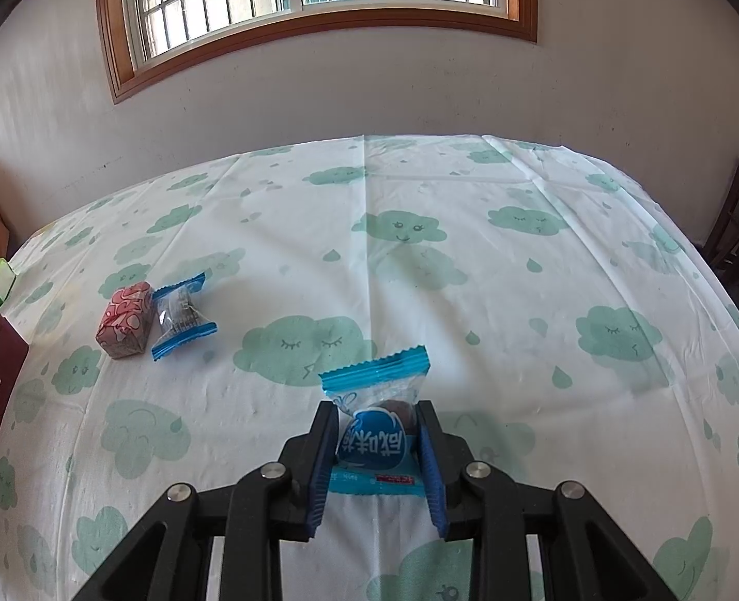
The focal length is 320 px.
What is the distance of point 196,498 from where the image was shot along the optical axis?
0.058 metres

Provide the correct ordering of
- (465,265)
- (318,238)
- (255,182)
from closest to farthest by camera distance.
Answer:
(465,265) → (318,238) → (255,182)

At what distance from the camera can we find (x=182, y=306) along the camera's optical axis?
0.161 metres

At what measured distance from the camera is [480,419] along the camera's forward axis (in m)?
0.123

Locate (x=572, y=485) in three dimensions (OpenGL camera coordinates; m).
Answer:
(0.051, -0.045, -0.058)

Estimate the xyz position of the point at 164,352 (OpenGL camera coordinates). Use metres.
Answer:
(-0.112, -0.026, -0.145)

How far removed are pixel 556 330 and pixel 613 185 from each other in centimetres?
29.9

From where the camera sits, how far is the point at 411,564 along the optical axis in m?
0.083

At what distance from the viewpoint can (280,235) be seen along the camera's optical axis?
233mm

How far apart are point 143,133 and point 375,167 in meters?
1.196

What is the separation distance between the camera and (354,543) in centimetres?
9.1

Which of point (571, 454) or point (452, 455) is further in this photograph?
point (571, 454)

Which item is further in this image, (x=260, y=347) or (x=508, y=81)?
(x=508, y=81)

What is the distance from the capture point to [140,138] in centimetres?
90.7

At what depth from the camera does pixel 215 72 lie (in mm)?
784

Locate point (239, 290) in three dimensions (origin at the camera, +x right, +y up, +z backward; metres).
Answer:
(-0.083, 0.007, -0.192)

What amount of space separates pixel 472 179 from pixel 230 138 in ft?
3.310

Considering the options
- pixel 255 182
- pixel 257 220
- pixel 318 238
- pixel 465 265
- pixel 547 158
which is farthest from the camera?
pixel 547 158

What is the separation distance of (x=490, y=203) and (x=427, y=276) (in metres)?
0.117

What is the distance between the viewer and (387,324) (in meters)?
0.163

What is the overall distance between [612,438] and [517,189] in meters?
0.243

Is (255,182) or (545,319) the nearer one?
(545,319)

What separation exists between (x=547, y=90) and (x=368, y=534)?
4.082 ft
